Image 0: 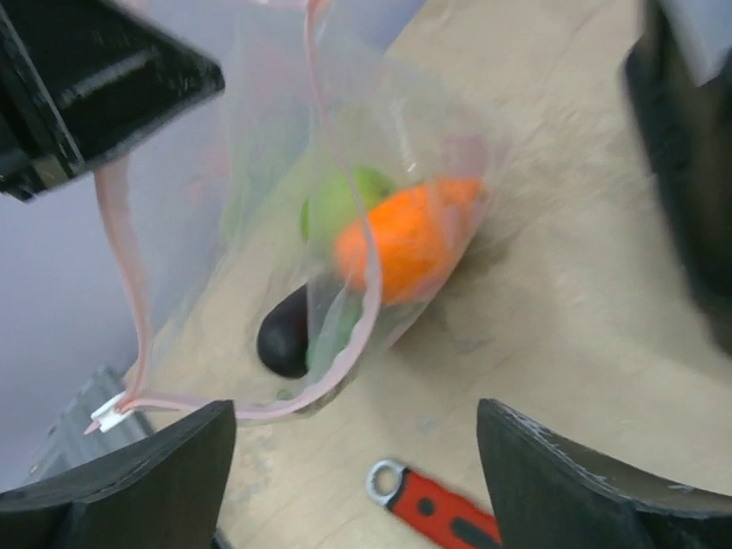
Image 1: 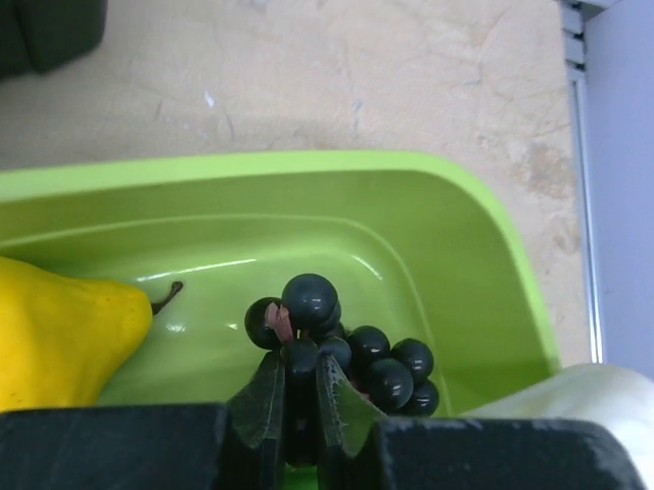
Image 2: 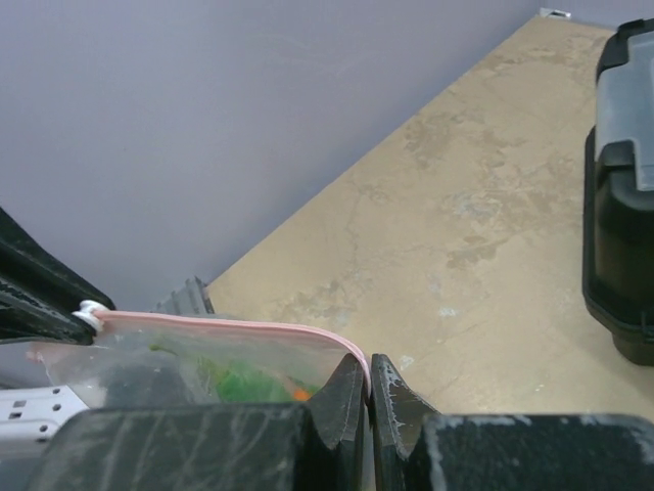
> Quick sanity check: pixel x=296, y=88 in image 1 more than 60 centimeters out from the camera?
nope
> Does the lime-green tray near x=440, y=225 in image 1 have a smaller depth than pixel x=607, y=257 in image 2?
yep
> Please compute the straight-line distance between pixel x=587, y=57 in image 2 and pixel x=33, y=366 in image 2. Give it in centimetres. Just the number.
94
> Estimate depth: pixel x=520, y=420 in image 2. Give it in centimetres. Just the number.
3
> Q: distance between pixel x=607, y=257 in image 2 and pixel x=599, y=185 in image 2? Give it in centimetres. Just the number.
5
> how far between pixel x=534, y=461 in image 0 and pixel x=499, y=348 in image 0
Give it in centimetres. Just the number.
30
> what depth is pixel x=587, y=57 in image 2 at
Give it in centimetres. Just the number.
59
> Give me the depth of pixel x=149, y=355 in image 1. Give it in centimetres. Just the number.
20
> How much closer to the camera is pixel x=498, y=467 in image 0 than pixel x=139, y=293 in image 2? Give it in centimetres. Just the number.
60
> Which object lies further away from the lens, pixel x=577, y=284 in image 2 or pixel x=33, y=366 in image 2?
pixel x=33, y=366 in image 2
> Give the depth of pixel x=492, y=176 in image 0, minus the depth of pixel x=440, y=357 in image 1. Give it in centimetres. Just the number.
21
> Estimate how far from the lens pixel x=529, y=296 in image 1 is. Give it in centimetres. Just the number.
20
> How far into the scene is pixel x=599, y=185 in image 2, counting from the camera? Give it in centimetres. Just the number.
24
